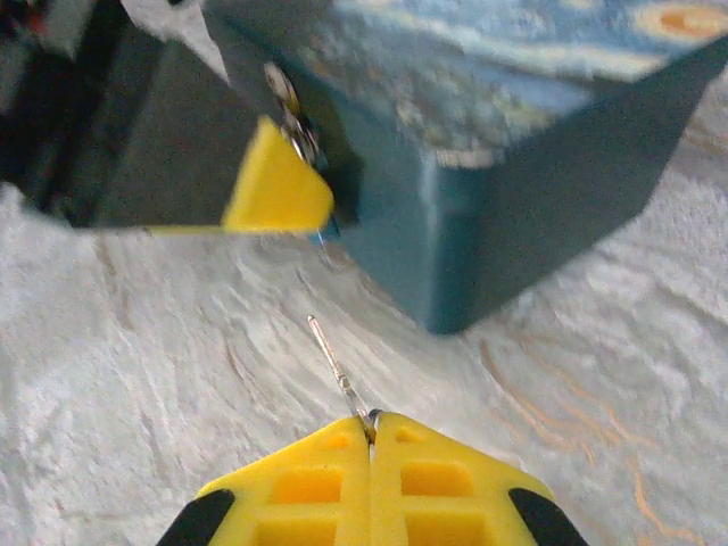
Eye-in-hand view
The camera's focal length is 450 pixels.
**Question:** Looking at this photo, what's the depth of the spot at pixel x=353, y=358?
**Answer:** The camera is 21.1 cm from the spot at pixel x=353, y=358.

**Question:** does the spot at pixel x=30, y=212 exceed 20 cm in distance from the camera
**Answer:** no

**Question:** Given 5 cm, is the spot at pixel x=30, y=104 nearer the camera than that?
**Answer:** no

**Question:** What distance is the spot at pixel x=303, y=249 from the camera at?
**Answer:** 25.5 cm, roughly.

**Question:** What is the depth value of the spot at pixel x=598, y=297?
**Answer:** 18.4 cm or so.

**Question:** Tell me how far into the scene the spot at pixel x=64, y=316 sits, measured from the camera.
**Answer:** Depth: 30.2 cm.

